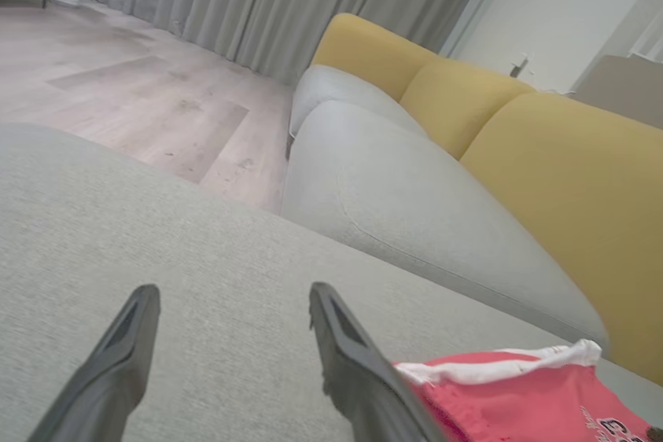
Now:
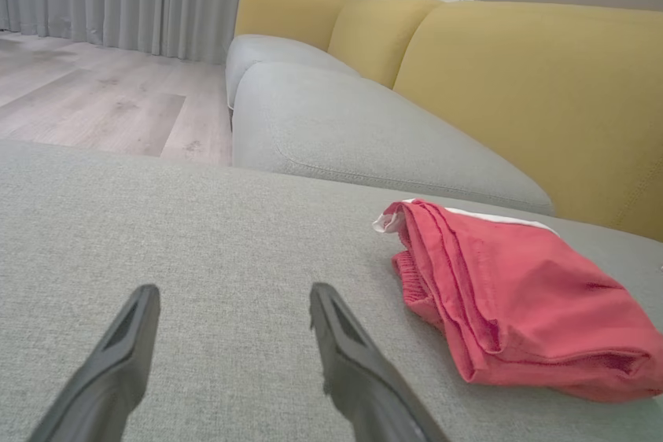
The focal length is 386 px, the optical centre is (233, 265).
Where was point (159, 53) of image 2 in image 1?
[233, 59]
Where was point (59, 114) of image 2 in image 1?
[124, 97]
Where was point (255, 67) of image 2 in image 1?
[328, 103]
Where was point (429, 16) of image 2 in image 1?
[514, 99]
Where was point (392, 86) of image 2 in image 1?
[459, 158]
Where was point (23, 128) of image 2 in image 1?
[87, 103]
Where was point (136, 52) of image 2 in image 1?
[211, 52]
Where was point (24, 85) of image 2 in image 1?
[98, 59]
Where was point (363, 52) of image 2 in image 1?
[437, 114]
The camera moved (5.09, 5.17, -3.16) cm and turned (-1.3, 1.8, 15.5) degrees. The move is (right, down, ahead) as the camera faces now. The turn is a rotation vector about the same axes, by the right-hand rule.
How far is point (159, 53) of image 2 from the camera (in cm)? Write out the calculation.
In image 1: (233, 59)
Lens distortion: small
Without the rotation = (233, 59) rotated by (1.3, -1.8, -15.5) degrees = (164, 56)
Disparity in x = 164 - 159 = 5 px, too small to triangulate
Estimated depth ≈ 333.8 cm
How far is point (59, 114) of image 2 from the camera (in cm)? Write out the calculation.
In image 1: (124, 97)
Lens distortion: small
Without the rotation = (124, 97) rotated by (1.3, -1.8, -15.5) degrees = (67, 122)
Disparity in x = 67 - 59 = 8 px, too small to triangulate
Estimated depth ≈ 163.9 cm
